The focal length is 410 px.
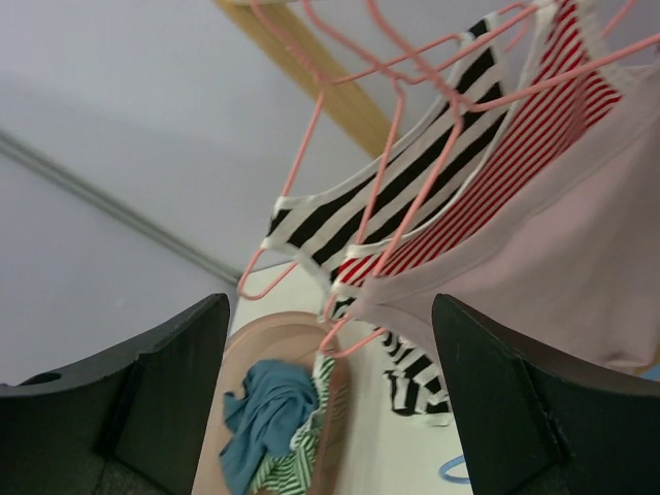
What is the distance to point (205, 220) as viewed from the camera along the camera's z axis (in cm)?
92.7

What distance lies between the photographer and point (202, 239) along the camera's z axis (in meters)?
1.005

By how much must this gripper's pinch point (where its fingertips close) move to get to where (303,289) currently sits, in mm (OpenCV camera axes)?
(-71, 70, 820)

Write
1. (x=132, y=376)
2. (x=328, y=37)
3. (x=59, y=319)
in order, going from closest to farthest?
(x=132, y=376) → (x=328, y=37) → (x=59, y=319)

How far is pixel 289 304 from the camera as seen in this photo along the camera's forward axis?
0.972 m

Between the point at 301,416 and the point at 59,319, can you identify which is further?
the point at 59,319

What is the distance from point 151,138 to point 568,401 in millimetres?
783

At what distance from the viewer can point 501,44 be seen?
15.43 inches

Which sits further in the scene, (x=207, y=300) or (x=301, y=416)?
(x=301, y=416)

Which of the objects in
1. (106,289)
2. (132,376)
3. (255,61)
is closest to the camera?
(132,376)

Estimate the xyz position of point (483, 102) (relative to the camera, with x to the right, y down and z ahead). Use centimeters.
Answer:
(15.4, -15.5, 41.6)

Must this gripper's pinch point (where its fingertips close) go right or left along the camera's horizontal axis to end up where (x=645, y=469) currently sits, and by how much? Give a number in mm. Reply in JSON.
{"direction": "right", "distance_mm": 44}

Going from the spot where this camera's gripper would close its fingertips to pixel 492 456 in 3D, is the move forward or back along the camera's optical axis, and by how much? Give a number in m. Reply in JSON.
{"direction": "back", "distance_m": 0.053}

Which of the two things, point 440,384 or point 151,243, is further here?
point 151,243

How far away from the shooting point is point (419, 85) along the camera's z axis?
0.559 metres

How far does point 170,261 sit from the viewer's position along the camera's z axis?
1.007 m

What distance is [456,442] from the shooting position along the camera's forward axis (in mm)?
589

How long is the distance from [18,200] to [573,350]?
0.953 meters

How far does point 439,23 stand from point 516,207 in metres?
0.321

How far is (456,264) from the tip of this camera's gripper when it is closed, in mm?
170

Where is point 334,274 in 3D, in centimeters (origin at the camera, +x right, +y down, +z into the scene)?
(0.0, 2.6, 45.0)

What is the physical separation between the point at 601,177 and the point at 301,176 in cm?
55.8

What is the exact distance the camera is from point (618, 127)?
9.58 inches

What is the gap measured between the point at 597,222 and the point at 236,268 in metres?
0.959

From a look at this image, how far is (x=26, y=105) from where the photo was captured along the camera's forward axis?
2.248ft

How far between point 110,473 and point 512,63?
466mm

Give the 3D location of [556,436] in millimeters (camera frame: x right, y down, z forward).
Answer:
(38, 32, 69)
